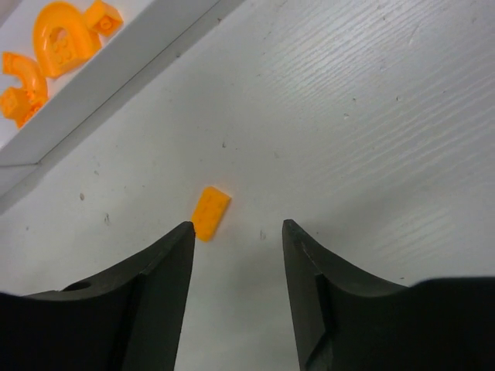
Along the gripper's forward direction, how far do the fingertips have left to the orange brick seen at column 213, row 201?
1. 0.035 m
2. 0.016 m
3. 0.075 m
1
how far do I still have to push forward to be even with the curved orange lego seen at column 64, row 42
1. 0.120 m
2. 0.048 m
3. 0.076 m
1
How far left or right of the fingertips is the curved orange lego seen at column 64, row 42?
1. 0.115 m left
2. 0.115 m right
1
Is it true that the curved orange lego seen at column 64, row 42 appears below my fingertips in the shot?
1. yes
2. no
2
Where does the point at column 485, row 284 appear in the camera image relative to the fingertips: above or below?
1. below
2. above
1
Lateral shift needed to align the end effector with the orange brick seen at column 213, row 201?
0.016 m left
